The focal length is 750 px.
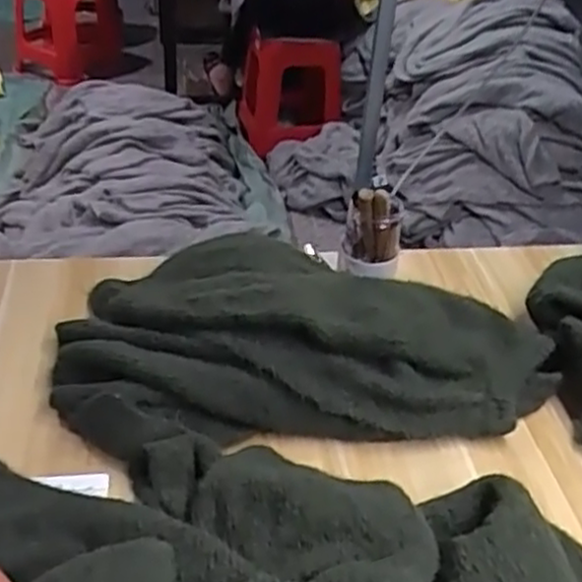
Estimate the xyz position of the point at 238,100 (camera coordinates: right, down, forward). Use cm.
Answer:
(-19.0, -69.1, 269.3)

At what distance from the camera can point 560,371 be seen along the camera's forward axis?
0.846 metres

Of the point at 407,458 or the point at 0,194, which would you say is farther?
the point at 0,194

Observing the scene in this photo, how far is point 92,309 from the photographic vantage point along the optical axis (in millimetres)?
917

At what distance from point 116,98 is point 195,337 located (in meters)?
1.709

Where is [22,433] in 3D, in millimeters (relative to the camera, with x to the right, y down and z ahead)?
(-278, 147, 779)

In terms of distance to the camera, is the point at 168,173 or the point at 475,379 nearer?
the point at 475,379

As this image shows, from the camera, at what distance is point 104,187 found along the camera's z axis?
203.8 cm

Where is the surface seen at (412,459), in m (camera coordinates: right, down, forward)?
(0.128, 0.178, 0.797)

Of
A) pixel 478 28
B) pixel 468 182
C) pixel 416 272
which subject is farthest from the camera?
pixel 478 28

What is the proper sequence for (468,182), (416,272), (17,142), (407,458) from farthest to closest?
(17,142) → (468,182) → (416,272) → (407,458)

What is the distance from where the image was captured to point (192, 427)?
2.499 feet

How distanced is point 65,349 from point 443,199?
4.905 ft

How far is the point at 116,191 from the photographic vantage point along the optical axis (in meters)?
2.012

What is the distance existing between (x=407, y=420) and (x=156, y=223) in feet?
4.524

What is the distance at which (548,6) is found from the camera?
84.28 inches

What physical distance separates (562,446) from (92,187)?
1579mm

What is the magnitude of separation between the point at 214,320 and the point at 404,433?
23.3 centimetres

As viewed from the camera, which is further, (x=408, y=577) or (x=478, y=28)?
(x=478, y=28)

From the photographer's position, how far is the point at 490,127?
2.060 m

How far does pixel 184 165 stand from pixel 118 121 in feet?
0.777

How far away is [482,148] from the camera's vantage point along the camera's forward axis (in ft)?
6.746

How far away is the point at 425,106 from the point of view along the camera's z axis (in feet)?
7.463
